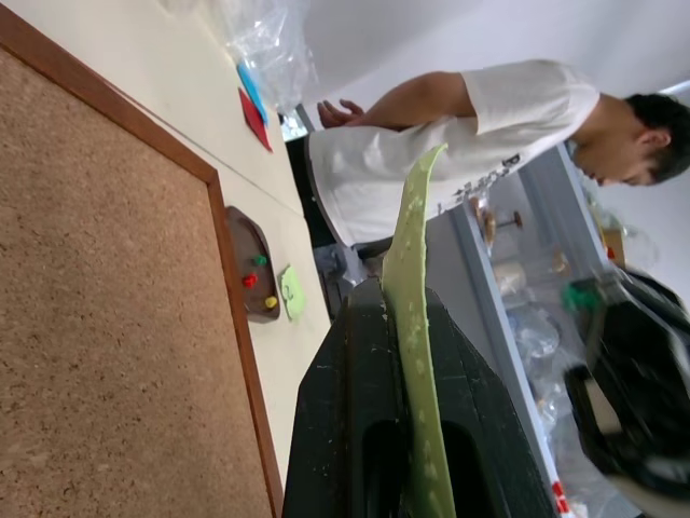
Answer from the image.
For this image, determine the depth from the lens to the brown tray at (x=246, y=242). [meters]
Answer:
0.355 m
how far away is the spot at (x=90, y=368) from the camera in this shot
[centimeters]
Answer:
14.9 cm
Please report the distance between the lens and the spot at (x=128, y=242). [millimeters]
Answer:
192 mm
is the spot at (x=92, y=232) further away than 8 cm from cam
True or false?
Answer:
True
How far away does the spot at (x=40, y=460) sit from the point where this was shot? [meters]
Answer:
0.123 m
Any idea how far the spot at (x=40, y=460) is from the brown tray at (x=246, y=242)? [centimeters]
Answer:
24.3 cm
